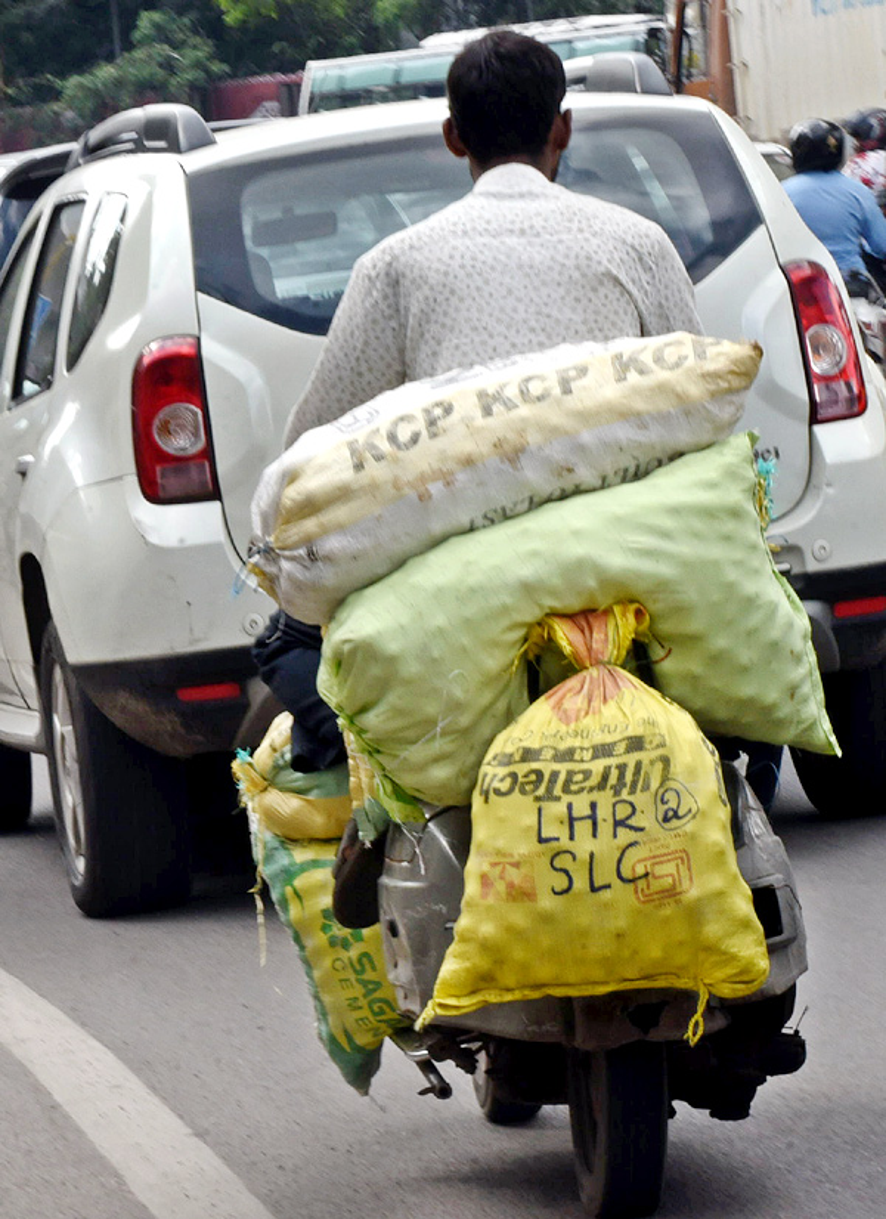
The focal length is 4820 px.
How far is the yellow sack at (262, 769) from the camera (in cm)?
789.1
